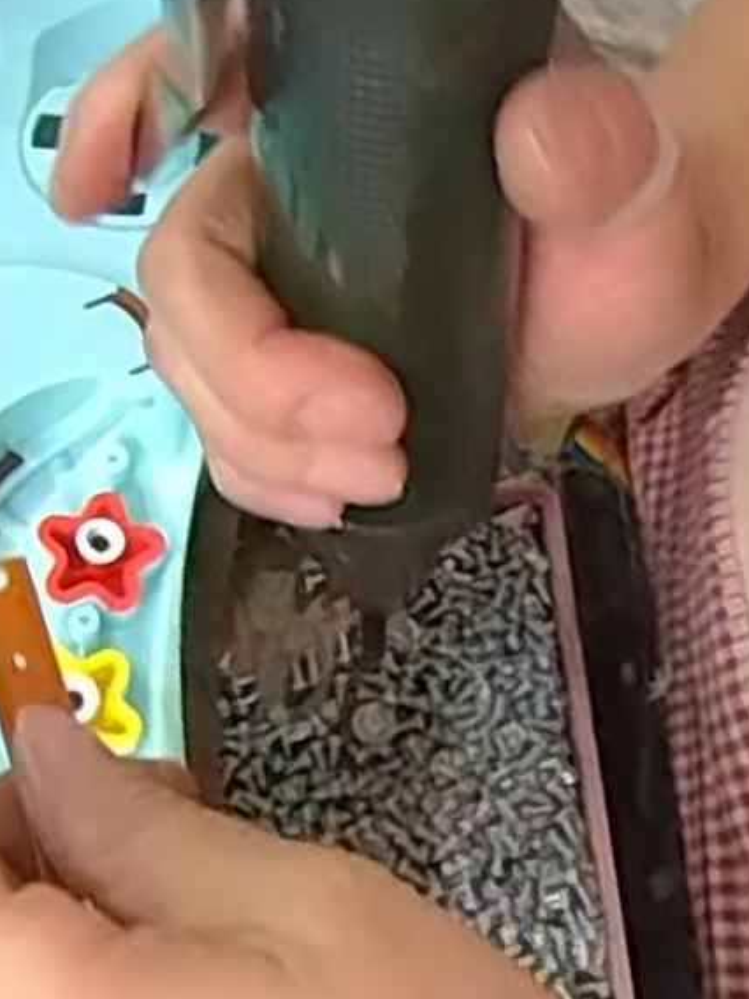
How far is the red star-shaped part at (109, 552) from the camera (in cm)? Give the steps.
Edges: (37, 540), (166, 541)
Real size ≈ 2.7 cm
Size in pixels = √((166 − 37)² + (541 − 540)²) = 129 px
Focal length ≈ 1360 px
Depth = focal length × real size / size in pixels = 1360 × 2.7 / 129 = 28.5 cm
